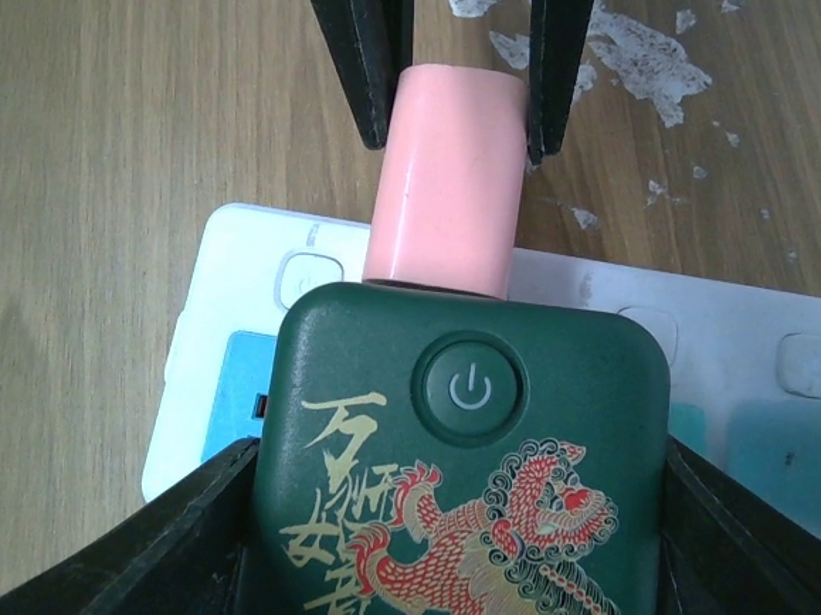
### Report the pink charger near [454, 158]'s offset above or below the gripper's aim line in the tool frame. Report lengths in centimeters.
Move 4.7 centimeters up.

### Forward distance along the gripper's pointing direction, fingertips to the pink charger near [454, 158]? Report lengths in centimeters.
2.7 centimeters from the fingertips.

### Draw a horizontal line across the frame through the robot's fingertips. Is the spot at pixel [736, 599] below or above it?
In the frame, the spot at pixel [736, 599] is below the robot's fingertips.

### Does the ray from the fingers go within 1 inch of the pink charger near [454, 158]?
no

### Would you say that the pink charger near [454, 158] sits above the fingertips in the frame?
Yes.

